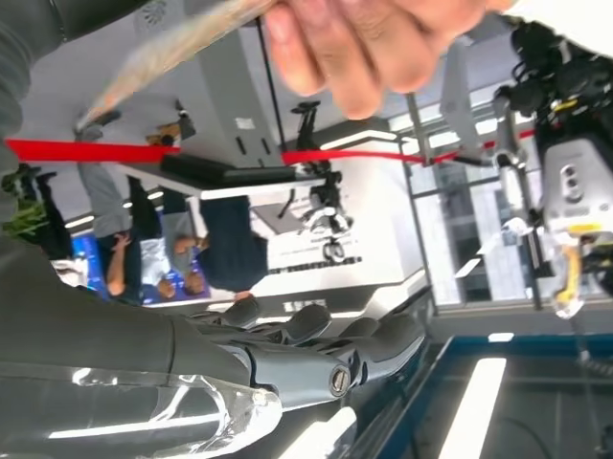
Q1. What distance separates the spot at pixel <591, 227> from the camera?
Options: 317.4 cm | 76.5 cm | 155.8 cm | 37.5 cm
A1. 155.8 cm

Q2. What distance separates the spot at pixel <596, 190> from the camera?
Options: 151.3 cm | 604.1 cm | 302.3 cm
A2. 151.3 cm

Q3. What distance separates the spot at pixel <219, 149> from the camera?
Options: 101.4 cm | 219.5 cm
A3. 101.4 cm

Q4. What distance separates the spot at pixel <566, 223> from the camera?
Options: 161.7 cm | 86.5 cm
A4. 161.7 cm

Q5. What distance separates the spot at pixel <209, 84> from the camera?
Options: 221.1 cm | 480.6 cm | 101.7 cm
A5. 101.7 cm

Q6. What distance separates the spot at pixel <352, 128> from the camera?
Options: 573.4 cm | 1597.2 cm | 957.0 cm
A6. 573.4 cm

